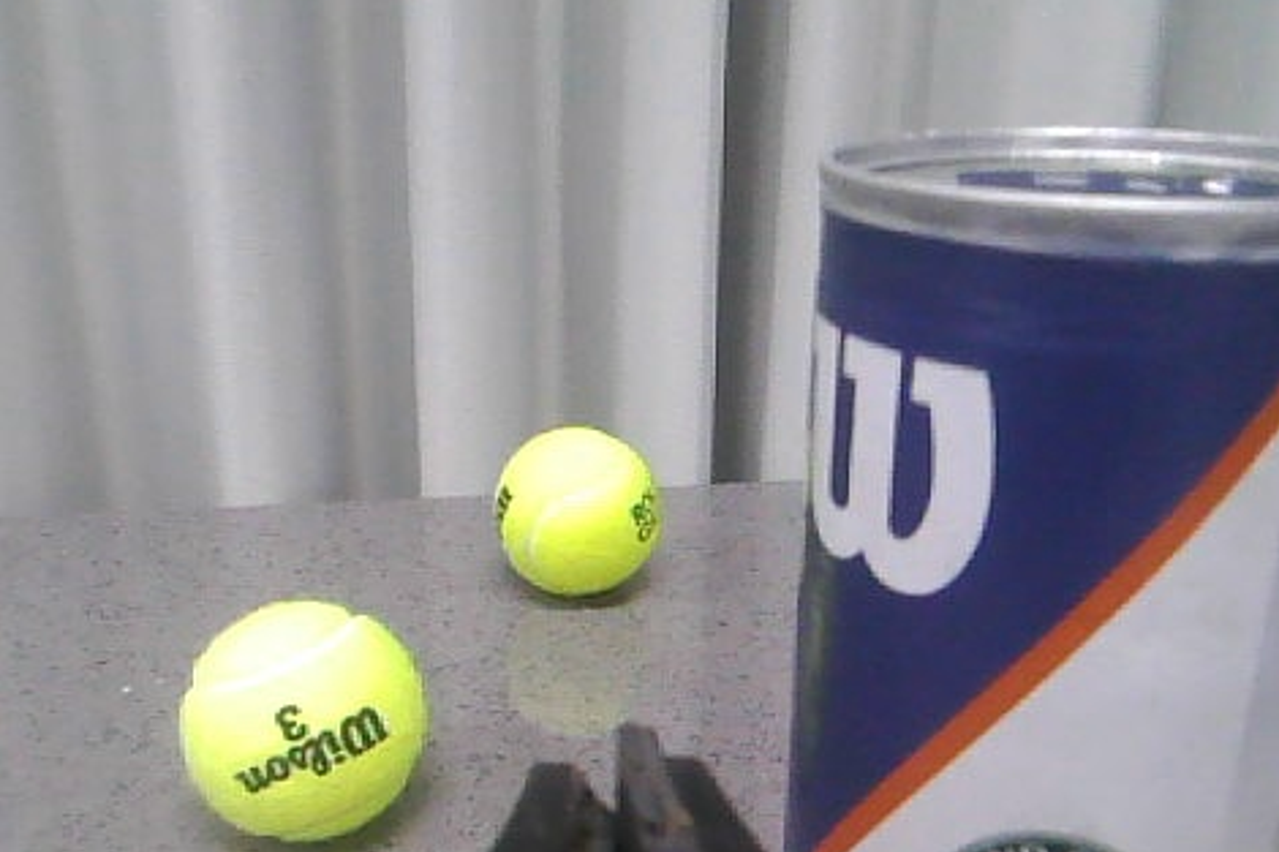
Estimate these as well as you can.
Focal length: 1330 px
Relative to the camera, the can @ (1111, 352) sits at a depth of 14 cm.
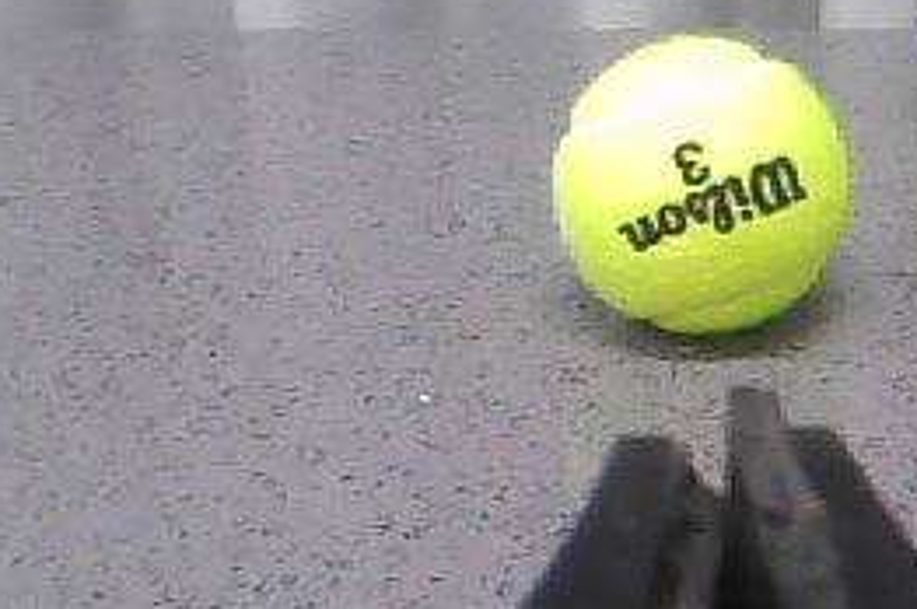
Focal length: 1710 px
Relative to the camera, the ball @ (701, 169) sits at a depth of 36 cm.
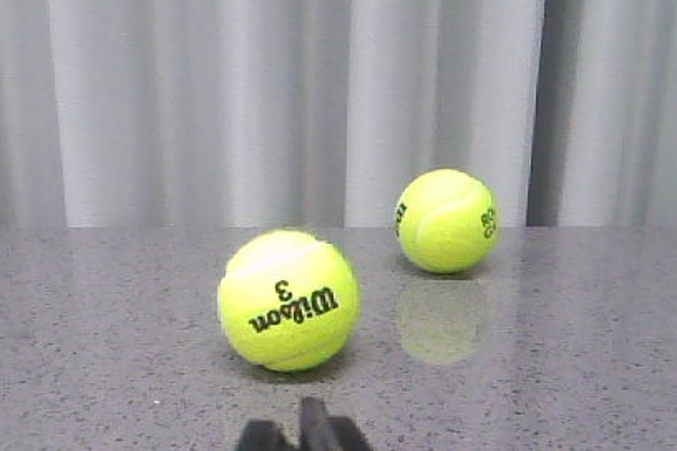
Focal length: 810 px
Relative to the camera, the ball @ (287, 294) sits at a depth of 36 cm.
